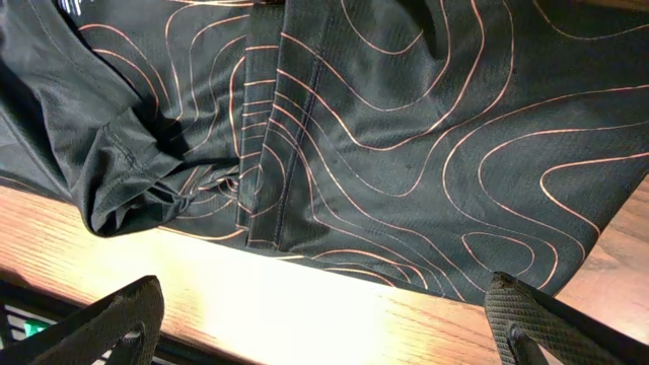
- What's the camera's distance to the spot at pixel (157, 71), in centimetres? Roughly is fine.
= 19
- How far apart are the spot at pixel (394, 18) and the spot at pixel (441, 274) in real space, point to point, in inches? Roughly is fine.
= 6
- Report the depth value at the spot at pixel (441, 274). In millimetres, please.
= 217
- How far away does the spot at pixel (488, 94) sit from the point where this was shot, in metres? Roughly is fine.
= 0.17
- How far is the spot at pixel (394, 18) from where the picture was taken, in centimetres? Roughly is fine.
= 16
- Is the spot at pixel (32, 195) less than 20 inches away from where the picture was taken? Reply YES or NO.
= YES
